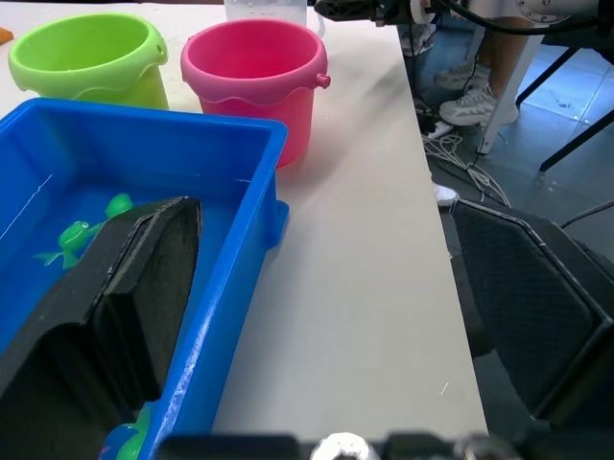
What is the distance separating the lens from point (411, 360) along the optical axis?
22.4cm

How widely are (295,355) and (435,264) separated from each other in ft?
0.392

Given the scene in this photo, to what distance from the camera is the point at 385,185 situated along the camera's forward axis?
12.69 inches

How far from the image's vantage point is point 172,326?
74 mm

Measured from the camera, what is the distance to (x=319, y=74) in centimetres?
28.1

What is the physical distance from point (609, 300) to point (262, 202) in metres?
0.193

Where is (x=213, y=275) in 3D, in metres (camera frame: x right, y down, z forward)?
(-0.043, 0.023, 0.177)

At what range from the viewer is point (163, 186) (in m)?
0.302

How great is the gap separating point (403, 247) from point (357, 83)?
0.765 ft

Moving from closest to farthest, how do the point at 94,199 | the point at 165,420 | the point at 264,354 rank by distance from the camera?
the point at 165,420
the point at 264,354
the point at 94,199

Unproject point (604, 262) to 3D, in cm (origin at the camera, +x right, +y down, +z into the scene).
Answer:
(5.3, 0.6, 6.5)

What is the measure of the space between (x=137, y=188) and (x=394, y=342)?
0.231 metres

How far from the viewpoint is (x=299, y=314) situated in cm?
24.2

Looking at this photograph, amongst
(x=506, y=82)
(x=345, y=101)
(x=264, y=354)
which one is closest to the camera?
(x=264, y=354)

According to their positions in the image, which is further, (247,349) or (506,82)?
(506,82)

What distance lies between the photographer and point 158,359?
6.8 cm

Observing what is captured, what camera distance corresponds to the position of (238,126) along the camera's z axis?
9.91 inches

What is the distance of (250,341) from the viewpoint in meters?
0.230

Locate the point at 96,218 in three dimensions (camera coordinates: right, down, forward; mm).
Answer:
(-160, -6, 286)

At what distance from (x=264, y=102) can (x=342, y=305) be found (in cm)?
15.2

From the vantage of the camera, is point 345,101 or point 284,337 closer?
point 284,337

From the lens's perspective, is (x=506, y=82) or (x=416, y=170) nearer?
(x=416, y=170)

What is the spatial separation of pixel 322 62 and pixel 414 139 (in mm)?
129
